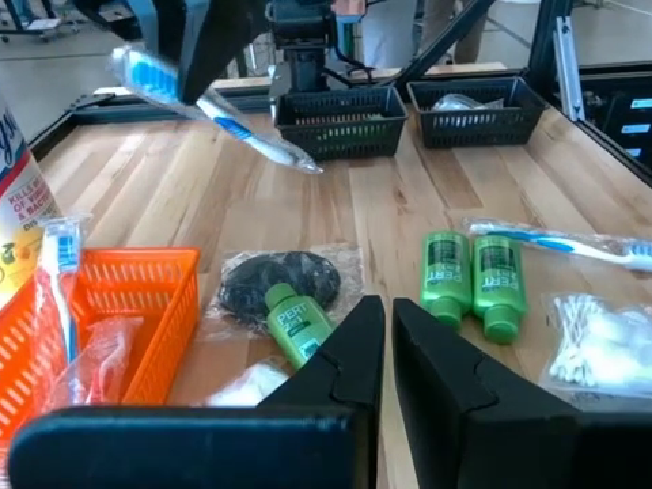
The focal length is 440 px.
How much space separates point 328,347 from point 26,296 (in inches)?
11.90

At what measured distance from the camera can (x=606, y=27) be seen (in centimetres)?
357.3

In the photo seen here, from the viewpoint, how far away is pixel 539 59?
645 mm

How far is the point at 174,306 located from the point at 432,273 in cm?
18.7

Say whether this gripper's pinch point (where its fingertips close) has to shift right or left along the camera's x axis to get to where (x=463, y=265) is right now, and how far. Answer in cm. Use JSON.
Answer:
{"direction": "right", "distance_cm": 9.4}

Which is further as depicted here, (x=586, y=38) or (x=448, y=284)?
(x=586, y=38)

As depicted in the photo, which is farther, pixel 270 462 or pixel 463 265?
pixel 463 265

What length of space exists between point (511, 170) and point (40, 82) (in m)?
4.21

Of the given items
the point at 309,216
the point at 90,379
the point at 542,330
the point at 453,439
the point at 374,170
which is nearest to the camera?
the point at 453,439

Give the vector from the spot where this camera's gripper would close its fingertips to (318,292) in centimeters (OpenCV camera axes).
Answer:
(-2.1, 1.8, 23.9)

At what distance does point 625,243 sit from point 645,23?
177.46 inches

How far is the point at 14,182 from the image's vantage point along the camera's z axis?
0.34m

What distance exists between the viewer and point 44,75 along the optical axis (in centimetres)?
378.0

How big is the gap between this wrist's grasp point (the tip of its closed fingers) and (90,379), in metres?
0.21

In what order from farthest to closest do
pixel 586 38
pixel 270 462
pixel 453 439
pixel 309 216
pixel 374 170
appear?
pixel 586 38 → pixel 374 170 → pixel 309 216 → pixel 453 439 → pixel 270 462

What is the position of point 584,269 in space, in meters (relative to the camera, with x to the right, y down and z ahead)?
(0.216, 0.021, 0.355)

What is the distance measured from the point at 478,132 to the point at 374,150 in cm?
13.0

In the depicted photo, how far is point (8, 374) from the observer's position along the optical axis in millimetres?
281

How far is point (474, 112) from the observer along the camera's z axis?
50.8 cm

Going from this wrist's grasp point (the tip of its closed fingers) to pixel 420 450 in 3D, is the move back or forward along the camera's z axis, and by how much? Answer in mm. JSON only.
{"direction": "back", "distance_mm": 30}

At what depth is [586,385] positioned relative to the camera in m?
0.25

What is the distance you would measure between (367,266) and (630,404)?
20.9 cm

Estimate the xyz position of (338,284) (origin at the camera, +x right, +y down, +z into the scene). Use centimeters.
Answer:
(1.1, 3.3, 36.0)

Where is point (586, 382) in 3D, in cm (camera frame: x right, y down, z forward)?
(15.6, 8.3, 25.4)

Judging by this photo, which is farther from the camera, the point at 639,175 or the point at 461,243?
the point at 639,175

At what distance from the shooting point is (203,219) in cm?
46.1

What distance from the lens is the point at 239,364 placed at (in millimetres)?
308
